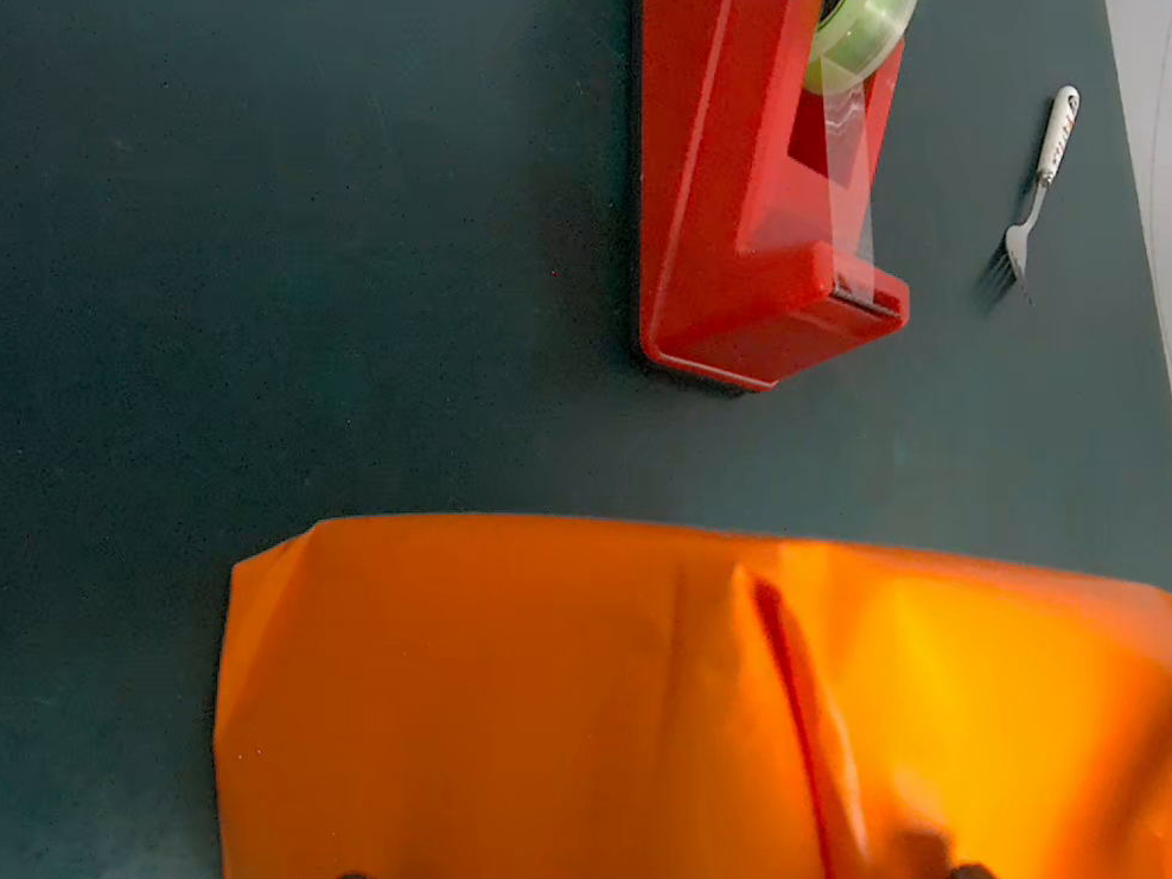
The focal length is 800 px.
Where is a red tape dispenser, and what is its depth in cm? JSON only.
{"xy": [758, 131], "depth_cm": 22.0}
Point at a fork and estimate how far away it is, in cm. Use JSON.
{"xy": [1043, 177], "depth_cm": 46.5}
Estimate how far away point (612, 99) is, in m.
0.25
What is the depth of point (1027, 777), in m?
0.10
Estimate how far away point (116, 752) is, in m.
0.15
